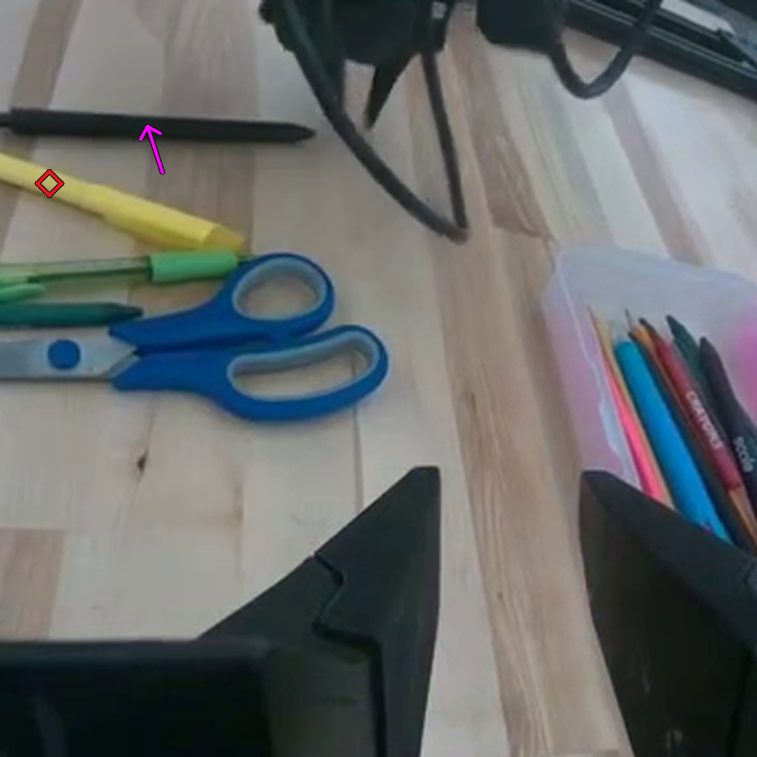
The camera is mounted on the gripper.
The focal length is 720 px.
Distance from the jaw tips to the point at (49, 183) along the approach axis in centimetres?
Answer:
18.7 centimetres.
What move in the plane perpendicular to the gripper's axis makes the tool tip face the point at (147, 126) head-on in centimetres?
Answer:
Left: 14.4 centimetres; up: 4.7 centimetres.
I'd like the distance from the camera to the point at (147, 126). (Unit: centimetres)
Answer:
31.9 centimetres.
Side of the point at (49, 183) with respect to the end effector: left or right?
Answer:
Left.
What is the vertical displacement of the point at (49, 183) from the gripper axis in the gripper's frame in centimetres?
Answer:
Up: 2.7 centimetres.
